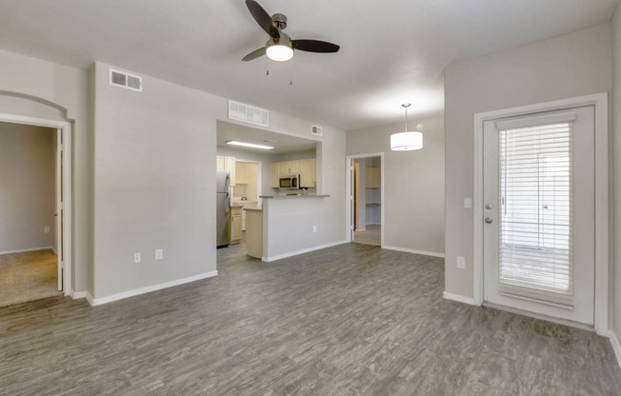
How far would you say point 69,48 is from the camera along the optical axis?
281 centimetres

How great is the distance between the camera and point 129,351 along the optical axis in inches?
86.7

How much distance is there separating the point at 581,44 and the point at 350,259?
13.2 ft

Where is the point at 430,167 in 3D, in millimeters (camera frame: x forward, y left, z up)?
(5523, -2378, 616)

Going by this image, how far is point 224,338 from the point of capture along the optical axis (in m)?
2.40

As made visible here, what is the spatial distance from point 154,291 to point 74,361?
1.45 m

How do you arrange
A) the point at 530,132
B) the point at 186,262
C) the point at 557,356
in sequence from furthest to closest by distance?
the point at 186,262, the point at 530,132, the point at 557,356

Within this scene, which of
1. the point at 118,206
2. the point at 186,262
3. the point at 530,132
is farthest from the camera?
the point at 186,262

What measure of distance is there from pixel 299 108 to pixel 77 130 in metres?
3.08

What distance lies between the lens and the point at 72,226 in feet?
11.0

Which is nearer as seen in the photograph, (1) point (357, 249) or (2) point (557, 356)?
(2) point (557, 356)

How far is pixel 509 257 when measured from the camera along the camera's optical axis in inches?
115

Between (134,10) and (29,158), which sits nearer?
(134,10)

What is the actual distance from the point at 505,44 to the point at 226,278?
4.36 metres

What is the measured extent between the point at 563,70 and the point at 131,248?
496cm

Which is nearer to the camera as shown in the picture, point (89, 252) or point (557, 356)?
point (557, 356)

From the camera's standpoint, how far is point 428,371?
6.41ft

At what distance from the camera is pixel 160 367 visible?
1996 mm

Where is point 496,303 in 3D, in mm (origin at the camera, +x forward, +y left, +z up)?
(2984, -2001, -1131)

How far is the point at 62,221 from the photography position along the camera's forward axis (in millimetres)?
3375

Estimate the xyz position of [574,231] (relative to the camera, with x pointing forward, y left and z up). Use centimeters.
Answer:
(255, -243, -31)

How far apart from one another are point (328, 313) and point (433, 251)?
134 inches

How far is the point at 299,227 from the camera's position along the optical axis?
5680 millimetres
